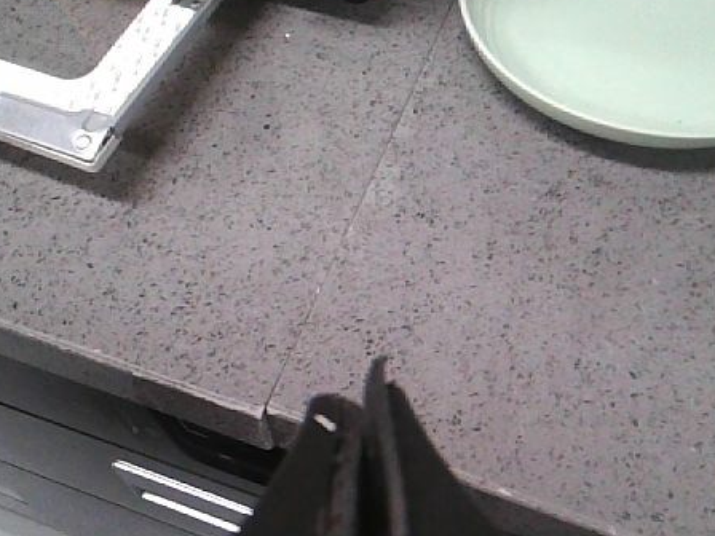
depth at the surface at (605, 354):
0.322 m
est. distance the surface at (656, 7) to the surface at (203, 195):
0.266 m
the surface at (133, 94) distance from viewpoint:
0.351 m
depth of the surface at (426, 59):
0.417 m
